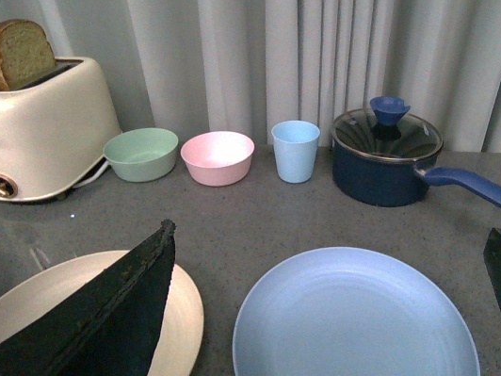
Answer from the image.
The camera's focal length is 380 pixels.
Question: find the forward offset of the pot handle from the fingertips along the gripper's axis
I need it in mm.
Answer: 284

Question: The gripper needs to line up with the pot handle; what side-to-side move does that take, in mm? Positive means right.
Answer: +221

